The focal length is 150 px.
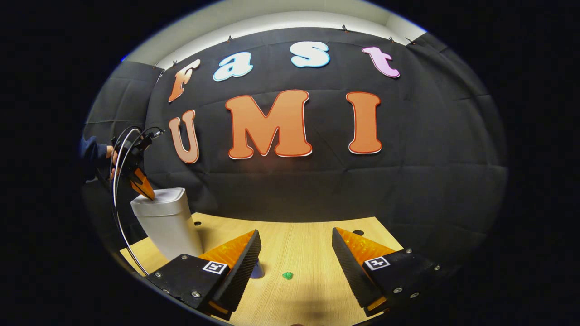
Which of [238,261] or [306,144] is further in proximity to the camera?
[306,144]

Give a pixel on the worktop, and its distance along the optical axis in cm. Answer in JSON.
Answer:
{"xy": [308, 253], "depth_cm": 44.9}

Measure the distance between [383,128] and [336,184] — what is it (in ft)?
1.209

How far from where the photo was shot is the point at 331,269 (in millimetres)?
349

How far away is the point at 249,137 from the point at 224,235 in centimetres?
51.8

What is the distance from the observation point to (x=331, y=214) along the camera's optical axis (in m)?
0.673

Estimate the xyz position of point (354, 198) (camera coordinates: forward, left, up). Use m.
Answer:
(0.638, -0.307, -0.168)

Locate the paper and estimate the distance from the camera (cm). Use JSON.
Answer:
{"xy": [287, 275], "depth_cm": 32.8}

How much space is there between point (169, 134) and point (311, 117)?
794 millimetres

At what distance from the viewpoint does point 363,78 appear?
504mm

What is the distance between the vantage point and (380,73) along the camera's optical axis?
0.488 m

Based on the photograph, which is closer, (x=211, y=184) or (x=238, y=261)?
(x=238, y=261)

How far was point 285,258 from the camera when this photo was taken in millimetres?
427

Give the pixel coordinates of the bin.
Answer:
(165,222)

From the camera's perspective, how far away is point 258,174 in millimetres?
632

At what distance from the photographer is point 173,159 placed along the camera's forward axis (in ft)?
2.126

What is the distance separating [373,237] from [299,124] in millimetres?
635

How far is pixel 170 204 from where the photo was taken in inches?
12.43

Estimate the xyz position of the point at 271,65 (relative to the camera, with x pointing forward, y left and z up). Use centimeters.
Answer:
(52.5, 8.9, 54.2)

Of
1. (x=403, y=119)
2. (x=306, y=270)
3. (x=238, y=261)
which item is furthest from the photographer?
(x=403, y=119)
